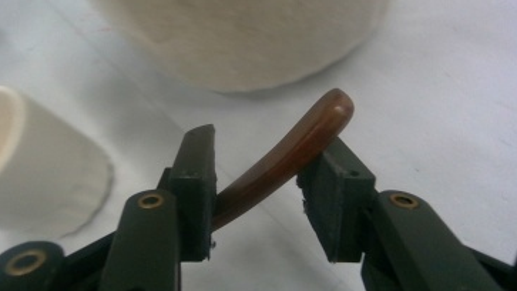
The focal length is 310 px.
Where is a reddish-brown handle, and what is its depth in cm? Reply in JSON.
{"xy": [319, 126], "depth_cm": 8.5}
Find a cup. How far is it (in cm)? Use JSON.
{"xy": [20, 171], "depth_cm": 13.0}
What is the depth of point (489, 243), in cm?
11.9
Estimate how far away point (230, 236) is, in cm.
15.1
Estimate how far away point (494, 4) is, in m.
0.160
